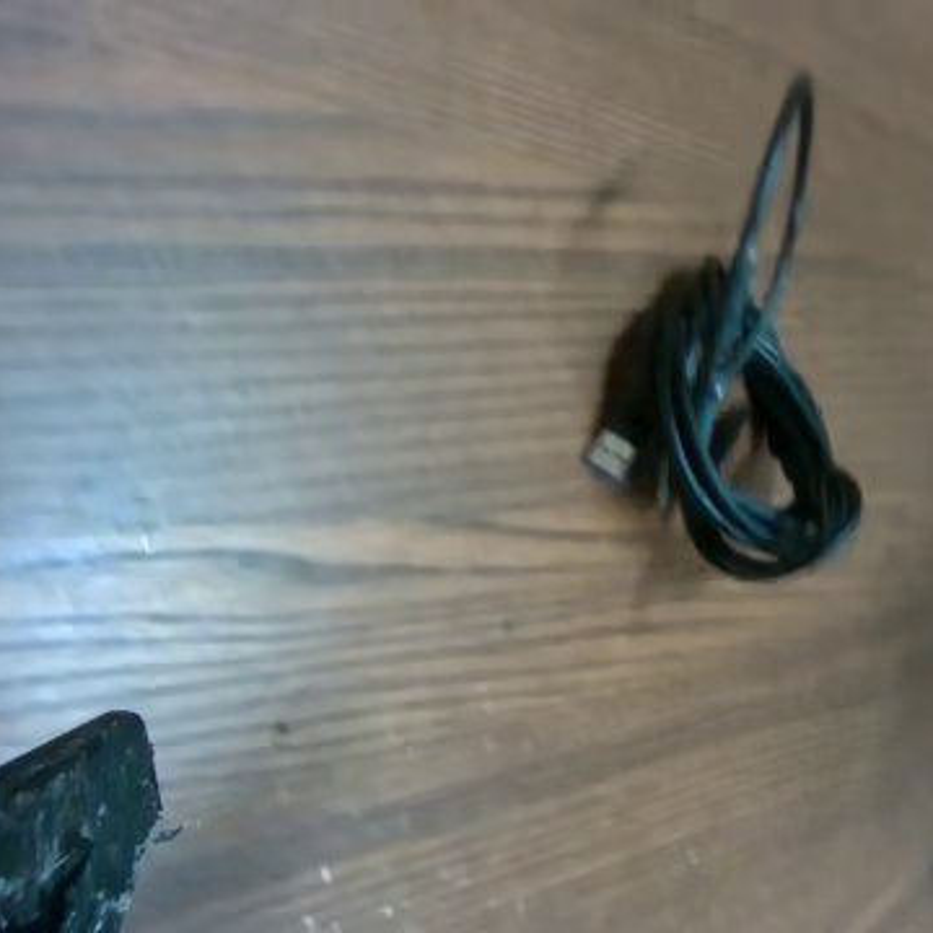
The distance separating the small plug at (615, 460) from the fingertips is 19 cm.
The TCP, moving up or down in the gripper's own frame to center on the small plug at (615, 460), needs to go 5 cm down.
